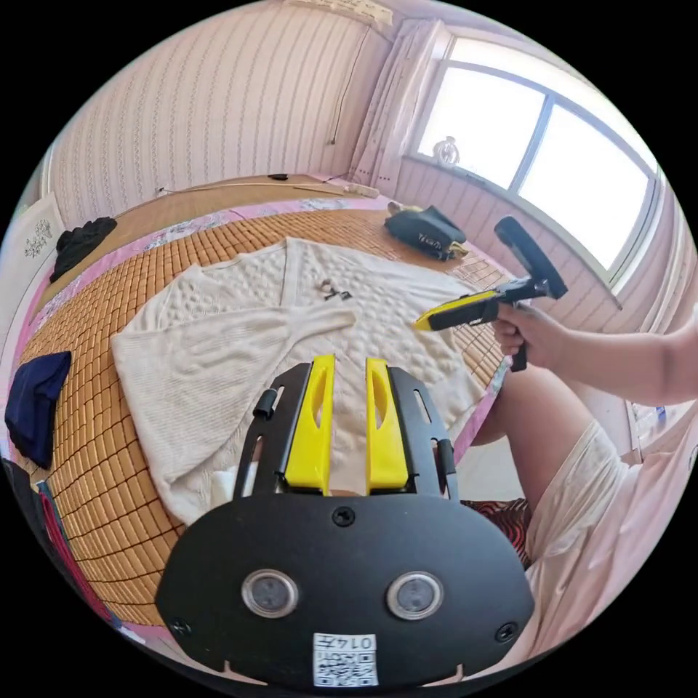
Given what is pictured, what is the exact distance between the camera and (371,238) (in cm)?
64.4

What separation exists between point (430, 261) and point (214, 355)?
69.8 cm

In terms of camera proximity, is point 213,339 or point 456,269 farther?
point 456,269

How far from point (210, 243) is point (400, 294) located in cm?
55.5

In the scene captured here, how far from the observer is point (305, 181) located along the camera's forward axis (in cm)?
111.7

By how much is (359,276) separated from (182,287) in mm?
395

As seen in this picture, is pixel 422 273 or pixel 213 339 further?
pixel 422 273

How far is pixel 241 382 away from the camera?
254 mm

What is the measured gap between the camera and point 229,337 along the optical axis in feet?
0.957

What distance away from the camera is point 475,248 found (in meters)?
0.973

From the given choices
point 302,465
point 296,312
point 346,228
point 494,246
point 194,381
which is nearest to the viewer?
point 302,465

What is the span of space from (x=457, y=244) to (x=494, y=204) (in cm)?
108.9

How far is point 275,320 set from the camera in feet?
1.090

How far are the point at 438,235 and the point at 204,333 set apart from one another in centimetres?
72.5

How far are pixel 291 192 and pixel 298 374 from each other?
125.6 centimetres

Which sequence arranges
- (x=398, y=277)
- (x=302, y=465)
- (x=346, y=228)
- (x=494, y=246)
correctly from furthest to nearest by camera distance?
(x=494, y=246)
(x=346, y=228)
(x=398, y=277)
(x=302, y=465)

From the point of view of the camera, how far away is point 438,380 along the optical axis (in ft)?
1.077

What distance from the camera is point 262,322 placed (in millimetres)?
324

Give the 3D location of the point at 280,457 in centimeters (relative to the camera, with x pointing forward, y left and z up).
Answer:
(6.5, 2.6, -3.6)

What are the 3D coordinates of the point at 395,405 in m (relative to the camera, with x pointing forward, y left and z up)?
(0.089, -0.019, -0.022)

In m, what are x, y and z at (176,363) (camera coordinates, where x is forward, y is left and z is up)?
(0.241, 0.264, -0.011)

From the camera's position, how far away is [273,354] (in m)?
0.290

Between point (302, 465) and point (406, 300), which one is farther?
point (406, 300)
